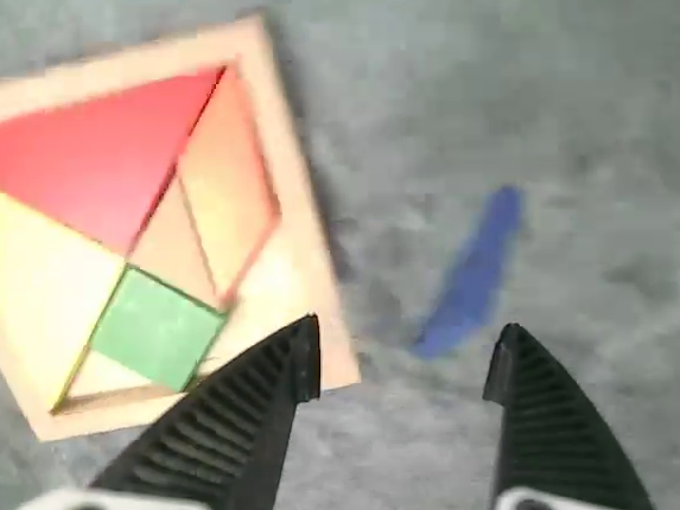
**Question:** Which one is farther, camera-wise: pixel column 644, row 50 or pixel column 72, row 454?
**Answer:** Pixel column 72, row 454

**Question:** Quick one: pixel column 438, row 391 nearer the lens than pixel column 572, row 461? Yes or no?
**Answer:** No

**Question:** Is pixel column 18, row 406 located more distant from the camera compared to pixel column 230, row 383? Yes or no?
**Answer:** Yes

